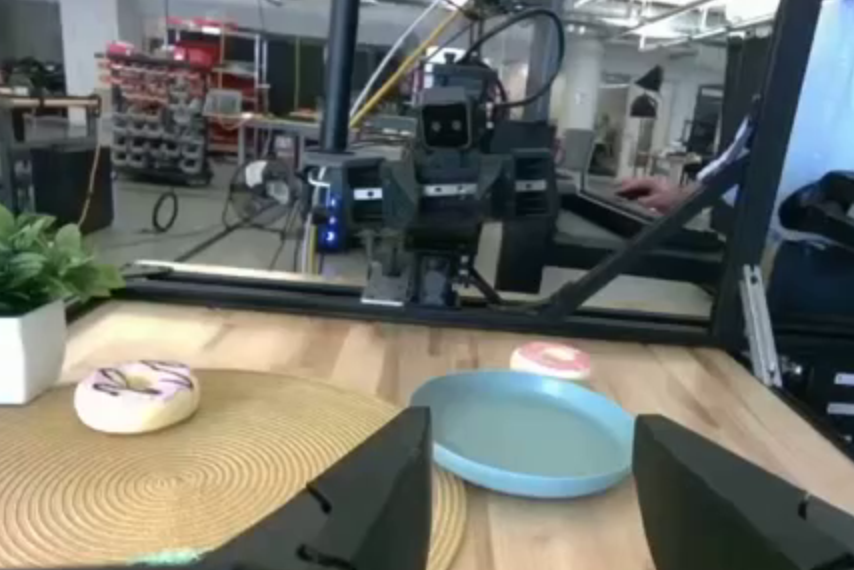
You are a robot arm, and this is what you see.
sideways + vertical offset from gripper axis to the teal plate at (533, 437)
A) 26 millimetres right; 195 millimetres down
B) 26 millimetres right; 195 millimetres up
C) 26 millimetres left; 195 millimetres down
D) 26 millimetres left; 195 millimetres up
A) 26 millimetres right; 195 millimetres down
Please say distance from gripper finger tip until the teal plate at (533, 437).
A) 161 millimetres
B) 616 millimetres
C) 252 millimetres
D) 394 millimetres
D) 394 millimetres
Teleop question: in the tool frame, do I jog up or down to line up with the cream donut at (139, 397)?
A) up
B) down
B) down
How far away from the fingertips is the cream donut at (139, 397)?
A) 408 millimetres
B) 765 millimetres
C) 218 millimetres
A) 408 millimetres
